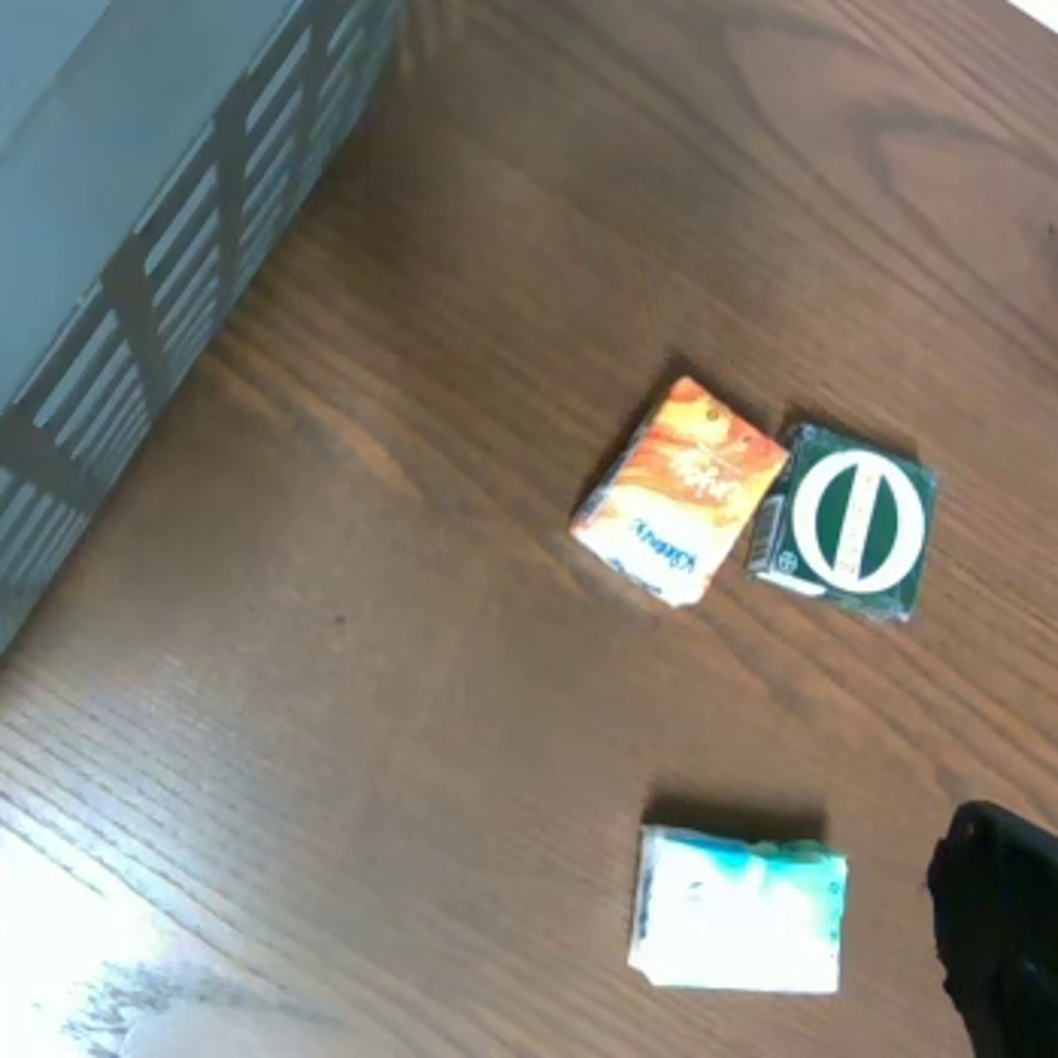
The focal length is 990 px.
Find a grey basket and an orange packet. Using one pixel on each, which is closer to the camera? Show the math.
Grey basket: pixel (50, 250), depth ≈ 17.5 cm
Orange packet: pixel (668, 510), depth ≈ 36.9 cm
Comparison: 17.5 < 36.9
Answer: grey basket
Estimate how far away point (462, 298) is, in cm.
39.9
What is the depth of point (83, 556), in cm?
36.1
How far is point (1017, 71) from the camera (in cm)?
45.8
